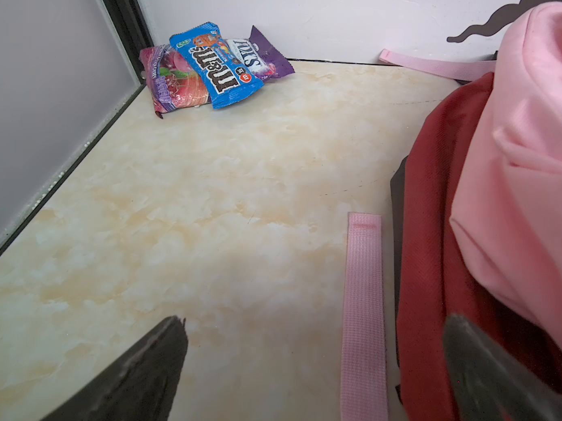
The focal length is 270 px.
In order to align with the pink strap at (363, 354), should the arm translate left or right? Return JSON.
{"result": "right"}

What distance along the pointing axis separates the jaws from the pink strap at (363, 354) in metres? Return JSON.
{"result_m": 0.037}

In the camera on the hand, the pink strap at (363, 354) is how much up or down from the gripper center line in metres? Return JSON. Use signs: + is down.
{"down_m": 0.068}

